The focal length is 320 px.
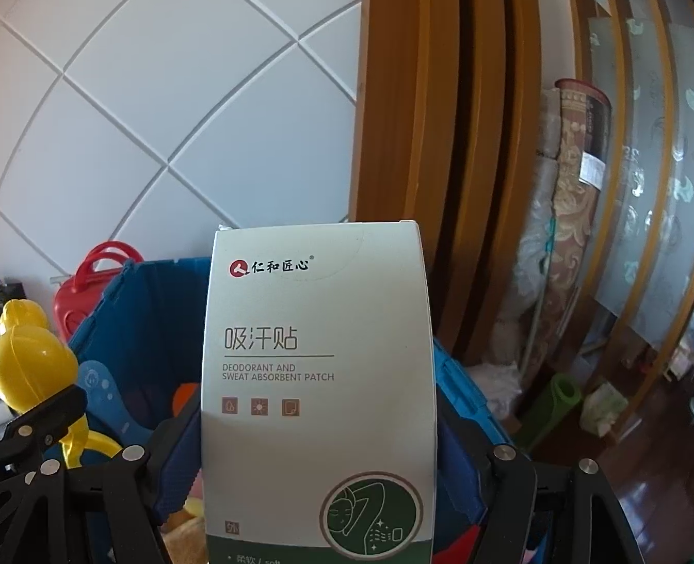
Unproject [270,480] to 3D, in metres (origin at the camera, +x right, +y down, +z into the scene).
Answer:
(-0.022, 0.059, 0.079)

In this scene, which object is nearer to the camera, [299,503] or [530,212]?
[299,503]

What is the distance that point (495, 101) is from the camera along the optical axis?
24.06 inches

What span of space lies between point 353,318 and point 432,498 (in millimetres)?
63

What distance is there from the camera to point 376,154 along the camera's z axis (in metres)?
0.645

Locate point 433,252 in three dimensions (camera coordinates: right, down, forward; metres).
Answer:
(0.208, -0.073, 0.745)

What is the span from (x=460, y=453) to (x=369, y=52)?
0.700 metres

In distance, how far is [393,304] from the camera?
101 millimetres

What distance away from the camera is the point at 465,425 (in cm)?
8.3

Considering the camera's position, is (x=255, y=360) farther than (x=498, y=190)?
No

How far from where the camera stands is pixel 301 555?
69 millimetres

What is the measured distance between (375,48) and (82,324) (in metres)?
0.703

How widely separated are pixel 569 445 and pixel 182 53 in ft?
5.460

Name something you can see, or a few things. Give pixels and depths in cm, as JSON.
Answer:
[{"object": "white-and-green box", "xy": [321, 413], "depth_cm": 8.8}]

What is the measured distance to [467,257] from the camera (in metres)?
0.789

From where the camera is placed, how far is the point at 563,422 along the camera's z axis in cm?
93.5

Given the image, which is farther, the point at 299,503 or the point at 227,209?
the point at 227,209

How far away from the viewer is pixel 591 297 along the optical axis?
978 mm
